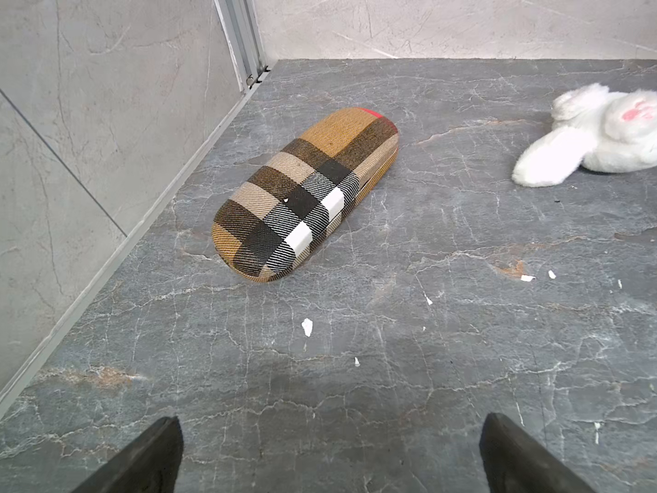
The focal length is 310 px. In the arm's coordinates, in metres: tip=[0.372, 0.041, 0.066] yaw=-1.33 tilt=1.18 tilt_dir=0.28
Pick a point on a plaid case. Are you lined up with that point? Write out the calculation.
Plaid case: at (277, 217)
Going straight down, the gripper lands at: (343, 470)
Offset right in the picture ≈ -0.032 m
Offset up in the picture ≈ 0.115 m
Picture right, in the arm's axes = (cos(yaw), sin(yaw)) = (cos(-1.33), sin(-1.33)) = (0.238, -0.971)
Picture up, in the arm's axes = (-sin(yaw), cos(yaw)) = (0.971, 0.238)
Move = offset right × picture right + offset up × picture up = -0.032 × (0.238, -0.971) + 0.115 × (0.971, 0.238) = (0.104, 0.058) m
Target = tip + move = (0.372, 0.041) + (0.104, 0.058) = (0.476, 0.099) m
Distance to move = √(0.104² + 0.058²) = 0.119 m
Lined up (within 0.02 m)? 0.119 ≥ 0.02, so no
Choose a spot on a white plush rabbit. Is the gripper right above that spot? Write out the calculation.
White plush rabbit: at (614, 131)
Going straight down, the gripper lands at: (343, 470)
Offset right in the picture ≈ 0.177 m
Offset up in the picture ≈ 0.158 m
Picture right, in the arm's axes = (cos(yaw), sin(yaw)) = (cos(-1.33), sin(-1.33)) = (0.238, -0.971)
Picture up, in the arm's axes = (-sin(yaw), cos(yaw)) = (0.971, 0.238)
Move = offset right × picture right + offset up × picture up = 0.177 × (0.238, -0.971) + 0.158 × (0.971, 0.238) = (0.196, -0.134) m
Target = tip + move = (0.372, 0.041) + (0.196, -0.134) = (0.568, -0.093) m
Distance to move = √(0.196² + (-0.134)²) = 0.237 m
Lined up (within 0.02 m)? 0.237 ≥ 0.02, so no
